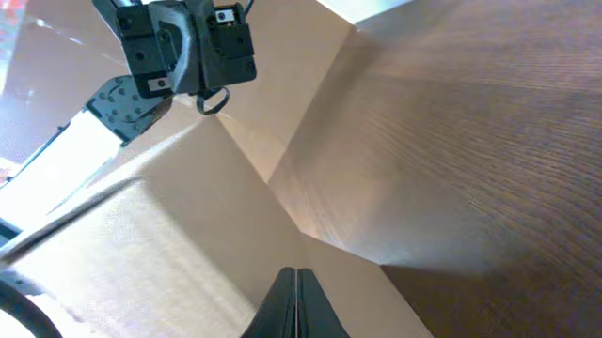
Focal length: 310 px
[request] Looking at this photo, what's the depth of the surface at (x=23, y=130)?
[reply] I'd estimate 86.6 cm.
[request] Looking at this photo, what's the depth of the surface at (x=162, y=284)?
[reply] I'd estimate 10.2 cm.
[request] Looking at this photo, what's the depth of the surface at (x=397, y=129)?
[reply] I'd estimate 40.1 cm.
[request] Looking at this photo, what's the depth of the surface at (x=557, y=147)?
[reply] I'd estimate 20.3 cm.
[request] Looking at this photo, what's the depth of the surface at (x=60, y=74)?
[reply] I'd estimate 83.4 cm.
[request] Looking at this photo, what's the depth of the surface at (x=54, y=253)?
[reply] I'd estimate 10.0 cm.
